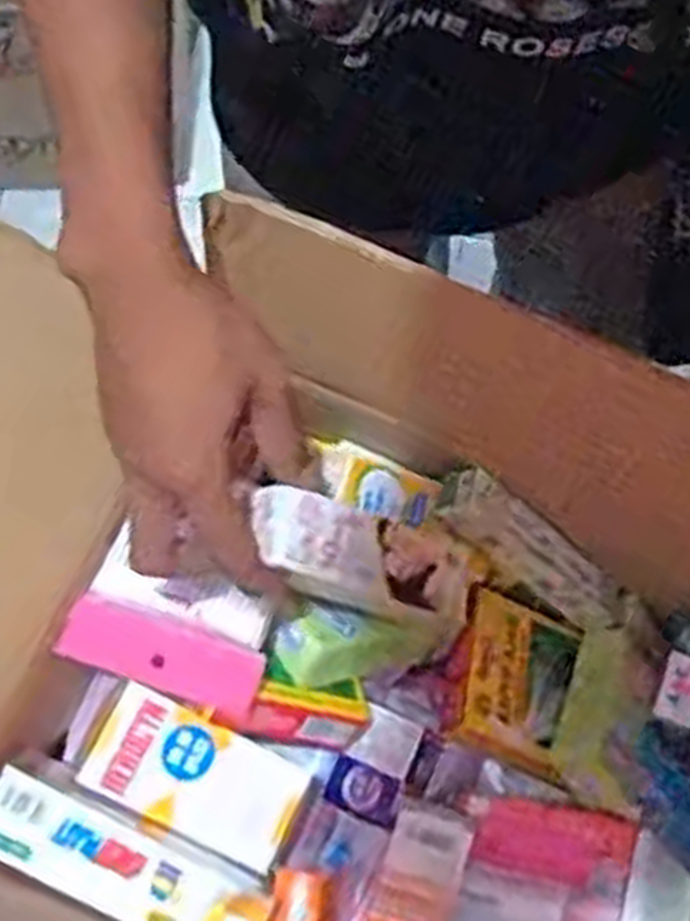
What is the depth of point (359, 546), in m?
0.517
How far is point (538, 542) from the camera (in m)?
0.620
